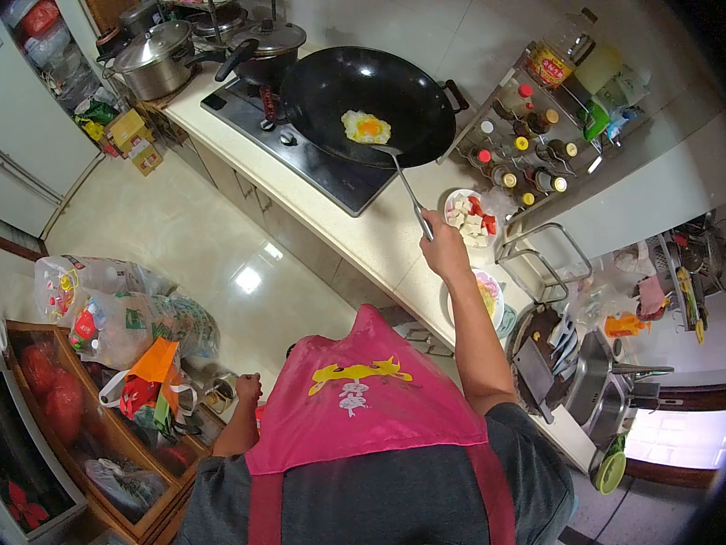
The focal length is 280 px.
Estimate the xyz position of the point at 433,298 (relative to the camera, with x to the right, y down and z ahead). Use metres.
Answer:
(0.191, 0.071, 0.742)

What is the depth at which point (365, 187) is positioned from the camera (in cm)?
75.1

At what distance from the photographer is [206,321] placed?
4.102ft

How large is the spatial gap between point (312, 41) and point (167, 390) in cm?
134.1

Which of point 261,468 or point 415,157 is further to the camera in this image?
point 415,157

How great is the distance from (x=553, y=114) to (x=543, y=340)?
0.658m

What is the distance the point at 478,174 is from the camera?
2.840 feet

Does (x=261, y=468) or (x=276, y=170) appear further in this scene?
(x=276, y=170)

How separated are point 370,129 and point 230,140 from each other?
438 mm

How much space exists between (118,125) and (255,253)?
1332mm

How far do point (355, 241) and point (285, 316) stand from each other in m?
0.888

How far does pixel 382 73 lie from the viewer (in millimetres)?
699

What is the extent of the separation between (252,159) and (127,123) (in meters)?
1.347

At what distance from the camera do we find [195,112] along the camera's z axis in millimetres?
730

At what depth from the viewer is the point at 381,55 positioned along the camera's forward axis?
26.67 inches

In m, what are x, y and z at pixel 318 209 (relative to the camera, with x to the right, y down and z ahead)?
(-0.117, -0.169, 0.731)

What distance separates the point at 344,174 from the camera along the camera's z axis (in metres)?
0.752

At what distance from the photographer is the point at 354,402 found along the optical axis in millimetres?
293

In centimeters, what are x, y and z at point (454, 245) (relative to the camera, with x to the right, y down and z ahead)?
(15.4, -4.5, 45.1)

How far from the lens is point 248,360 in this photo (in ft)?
4.447
